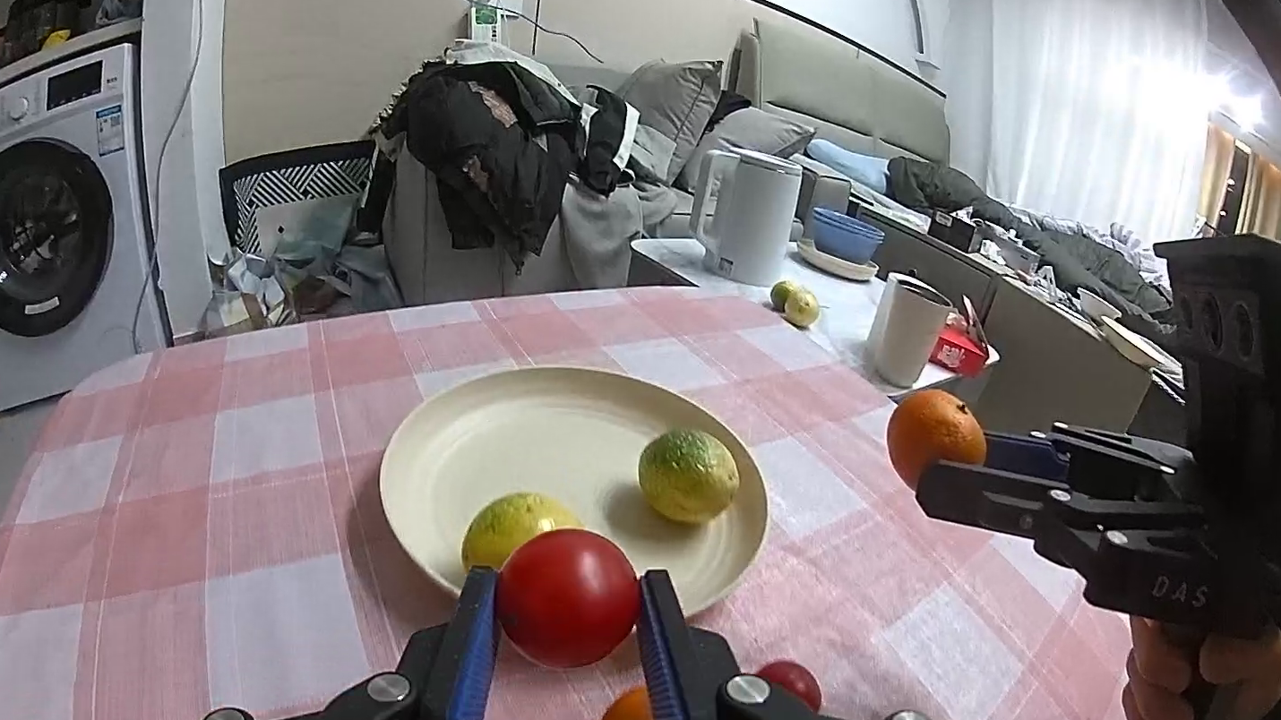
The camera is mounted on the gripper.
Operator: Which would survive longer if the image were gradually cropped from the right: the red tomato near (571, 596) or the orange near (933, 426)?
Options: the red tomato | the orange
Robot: the red tomato
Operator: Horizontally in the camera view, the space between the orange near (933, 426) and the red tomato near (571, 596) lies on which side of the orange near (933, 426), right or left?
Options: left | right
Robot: left
